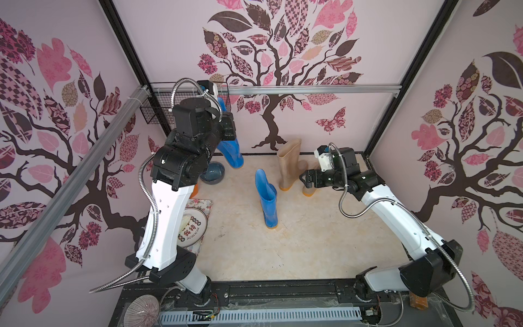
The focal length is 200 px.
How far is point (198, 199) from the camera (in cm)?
101.1
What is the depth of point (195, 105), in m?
0.371
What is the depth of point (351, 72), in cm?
91.0
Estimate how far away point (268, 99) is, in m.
1.010
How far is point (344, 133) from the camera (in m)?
1.183
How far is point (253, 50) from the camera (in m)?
0.826
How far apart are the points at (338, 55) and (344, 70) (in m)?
0.074
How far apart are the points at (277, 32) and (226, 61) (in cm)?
24.4
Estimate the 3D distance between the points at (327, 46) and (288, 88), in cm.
22.8
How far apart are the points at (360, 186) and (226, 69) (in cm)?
74.7
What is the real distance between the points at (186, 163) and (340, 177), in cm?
45.4
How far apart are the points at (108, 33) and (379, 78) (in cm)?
113.0
